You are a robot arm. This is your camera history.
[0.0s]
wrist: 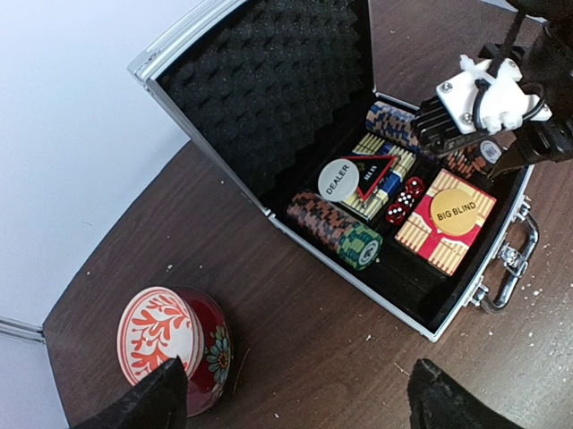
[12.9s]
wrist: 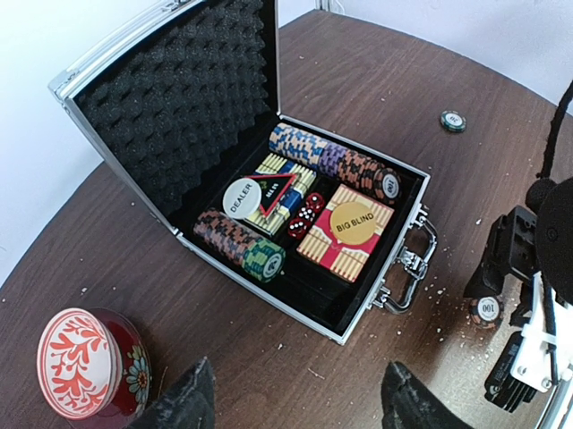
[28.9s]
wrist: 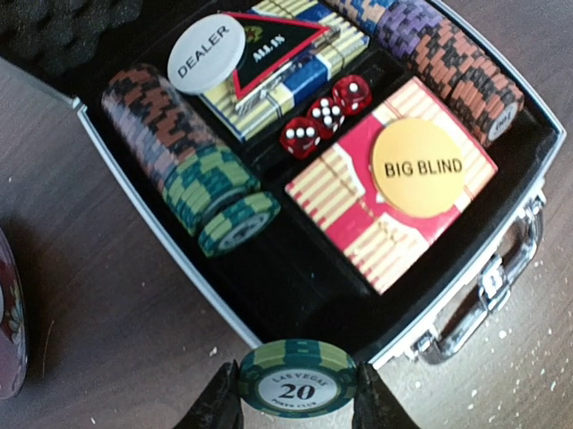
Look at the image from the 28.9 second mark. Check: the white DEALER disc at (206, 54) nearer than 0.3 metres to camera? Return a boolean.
True
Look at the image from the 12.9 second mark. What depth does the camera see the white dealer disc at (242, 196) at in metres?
0.32
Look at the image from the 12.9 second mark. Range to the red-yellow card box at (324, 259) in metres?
0.29
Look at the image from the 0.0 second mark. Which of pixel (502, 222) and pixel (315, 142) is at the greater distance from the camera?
pixel (315, 142)
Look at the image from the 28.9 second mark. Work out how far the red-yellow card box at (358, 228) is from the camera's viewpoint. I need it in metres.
0.13
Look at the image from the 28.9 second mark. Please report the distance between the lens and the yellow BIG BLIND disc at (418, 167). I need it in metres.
0.13
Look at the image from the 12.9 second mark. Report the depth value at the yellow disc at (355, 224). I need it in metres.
0.30
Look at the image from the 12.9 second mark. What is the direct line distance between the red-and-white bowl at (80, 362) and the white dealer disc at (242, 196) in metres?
0.27
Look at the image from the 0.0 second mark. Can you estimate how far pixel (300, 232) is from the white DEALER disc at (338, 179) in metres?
0.07
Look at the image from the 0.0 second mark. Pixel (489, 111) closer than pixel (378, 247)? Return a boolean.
True
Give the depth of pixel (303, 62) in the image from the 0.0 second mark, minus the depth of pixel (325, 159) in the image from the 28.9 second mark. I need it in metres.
0.10
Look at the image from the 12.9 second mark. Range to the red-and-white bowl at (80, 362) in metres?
0.26
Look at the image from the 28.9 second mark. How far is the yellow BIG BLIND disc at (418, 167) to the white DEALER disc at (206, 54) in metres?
0.12
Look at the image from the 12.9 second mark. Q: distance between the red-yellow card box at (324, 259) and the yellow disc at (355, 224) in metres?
0.05
